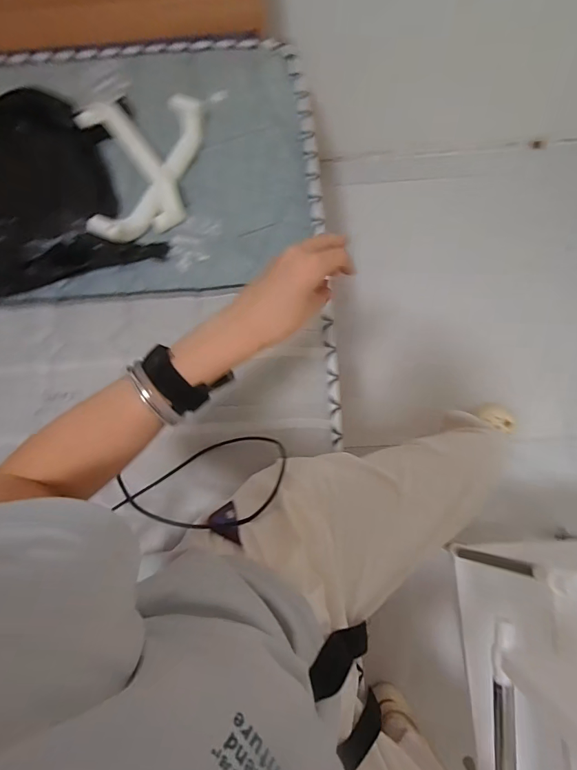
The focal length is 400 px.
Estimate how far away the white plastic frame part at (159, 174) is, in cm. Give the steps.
Endpoints: (117, 101), (117, 242)
True size ≈ 25.2 cm
Apparent size = 242 - 101 = 141 px
Depth = focal length × true size / apparent size = 400 × 25.2 / 141 = 71.5 cm
